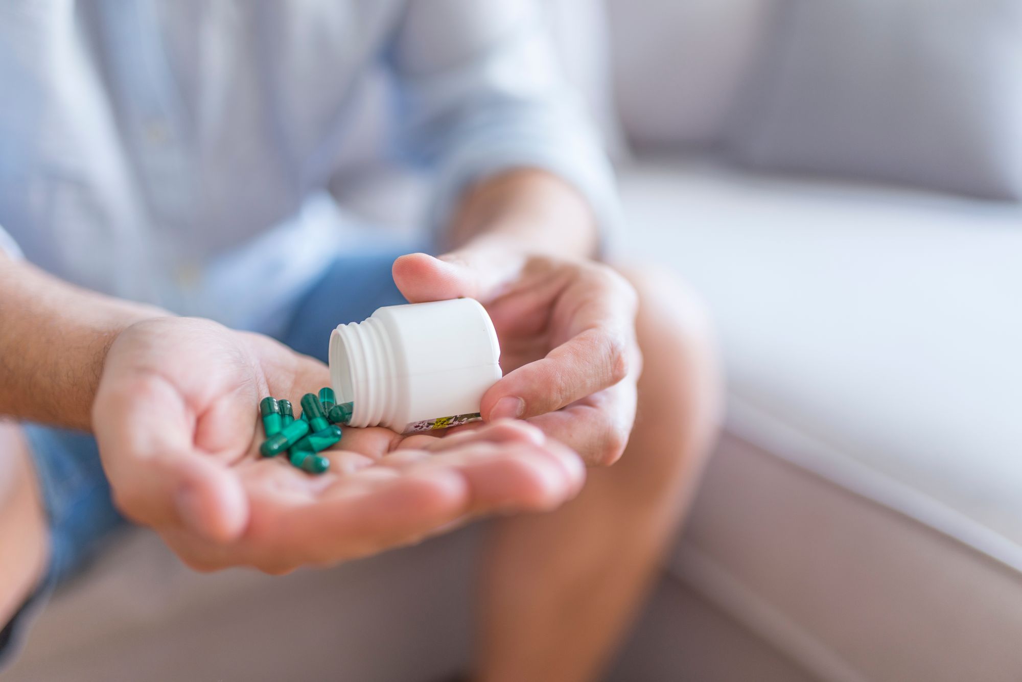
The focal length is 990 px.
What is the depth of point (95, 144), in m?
0.508
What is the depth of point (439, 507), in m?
0.293
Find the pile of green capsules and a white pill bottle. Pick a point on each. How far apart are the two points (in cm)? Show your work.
Pile of green capsules: at (303, 429), depth ≈ 36.5 cm
White pill bottle: at (415, 366), depth ≈ 36.3 cm
Difference across the image ≈ 4.7 cm
Depth difference = 36.5 - 36.3 = 0.2 cm
Distance = sqrt(difference across the image^2 + depth difference^2) = sqrt(4.7^2 + 0.2^2) = 4.7 cm
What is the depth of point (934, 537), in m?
0.489
